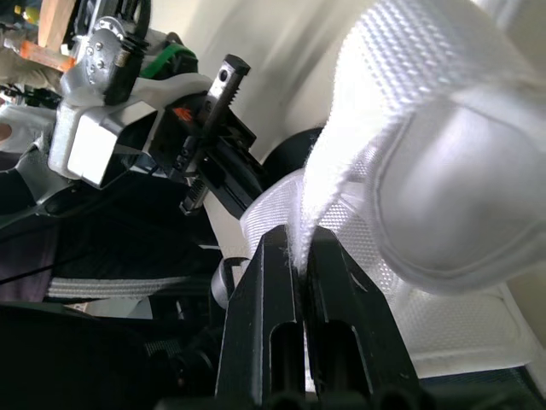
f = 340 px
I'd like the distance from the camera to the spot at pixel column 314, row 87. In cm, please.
21.7 cm
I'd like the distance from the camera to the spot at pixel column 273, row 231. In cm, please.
8.3 cm
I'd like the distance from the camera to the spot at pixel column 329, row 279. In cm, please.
6.7 cm
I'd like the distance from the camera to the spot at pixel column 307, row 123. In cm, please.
21.8 cm
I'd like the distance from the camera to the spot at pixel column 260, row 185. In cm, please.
19.7 cm
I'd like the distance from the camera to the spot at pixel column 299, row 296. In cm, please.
6.6 cm
